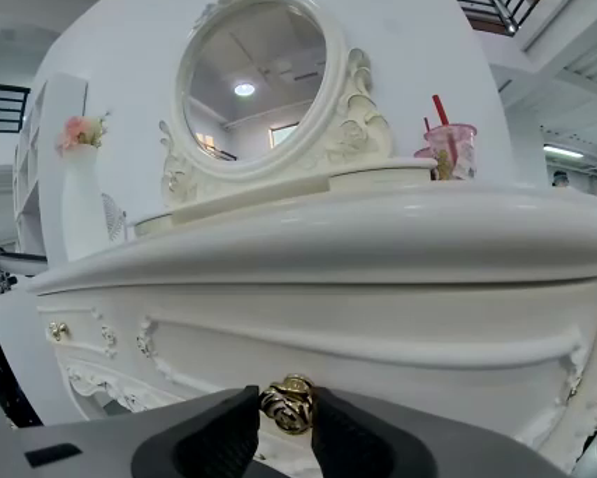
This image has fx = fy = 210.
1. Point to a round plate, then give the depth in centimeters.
I can't answer that: there isn't a round plate in the photo.
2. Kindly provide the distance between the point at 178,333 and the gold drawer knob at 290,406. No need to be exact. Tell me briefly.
I get 11 centimeters.
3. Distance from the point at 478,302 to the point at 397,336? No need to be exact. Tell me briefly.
About 3 centimeters.
